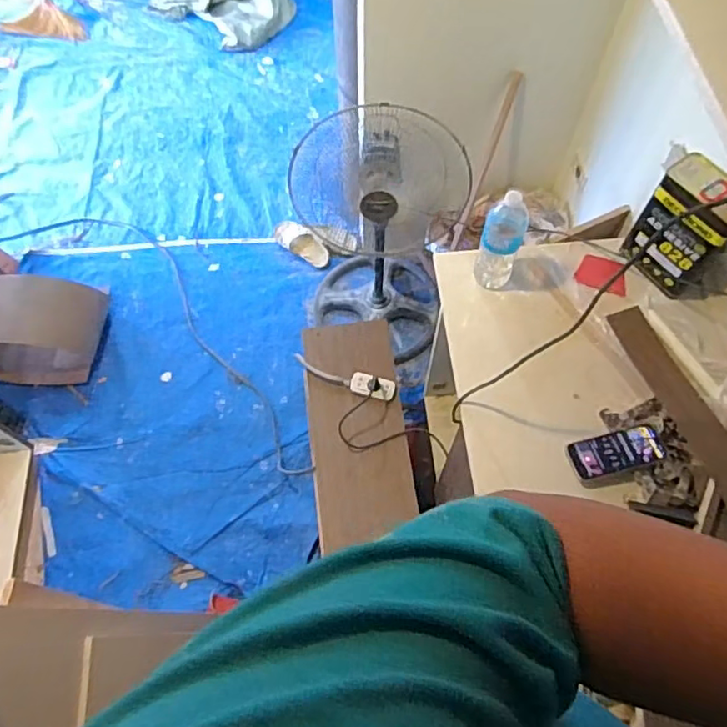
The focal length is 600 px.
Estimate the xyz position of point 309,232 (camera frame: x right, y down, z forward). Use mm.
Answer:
(-217, -531, 2415)

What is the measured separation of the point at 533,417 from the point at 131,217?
1999mm

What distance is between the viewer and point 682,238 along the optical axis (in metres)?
1.16

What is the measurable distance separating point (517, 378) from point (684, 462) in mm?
333

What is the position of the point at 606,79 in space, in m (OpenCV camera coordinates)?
(0.717, -0.837, 1.761)

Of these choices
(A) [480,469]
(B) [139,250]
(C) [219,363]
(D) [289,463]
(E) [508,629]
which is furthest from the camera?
(B) [139,250]

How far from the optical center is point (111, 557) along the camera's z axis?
194.4cm

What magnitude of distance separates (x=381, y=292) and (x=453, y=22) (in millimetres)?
883

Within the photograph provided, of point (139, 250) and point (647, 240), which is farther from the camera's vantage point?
point (139, 250)

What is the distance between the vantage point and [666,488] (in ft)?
3.52

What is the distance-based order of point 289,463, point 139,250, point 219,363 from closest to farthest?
point 289,463 < point 219,363 < point 139,250

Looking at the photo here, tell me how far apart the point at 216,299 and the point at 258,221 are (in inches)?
15.28

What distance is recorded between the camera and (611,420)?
1147mm

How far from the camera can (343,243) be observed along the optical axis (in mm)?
2377

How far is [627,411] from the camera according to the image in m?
1.14

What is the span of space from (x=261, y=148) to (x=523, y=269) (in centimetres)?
172.6

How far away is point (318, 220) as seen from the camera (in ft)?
7.95

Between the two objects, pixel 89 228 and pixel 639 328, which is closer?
pixel 639 328

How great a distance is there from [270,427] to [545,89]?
4.602ft

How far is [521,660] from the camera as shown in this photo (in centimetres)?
23.6

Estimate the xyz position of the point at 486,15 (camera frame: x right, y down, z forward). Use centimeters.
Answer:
(33.9, -95.9, 164.6)

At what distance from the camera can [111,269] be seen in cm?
246.6

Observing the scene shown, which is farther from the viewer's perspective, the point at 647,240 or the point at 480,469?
the point at 647,240
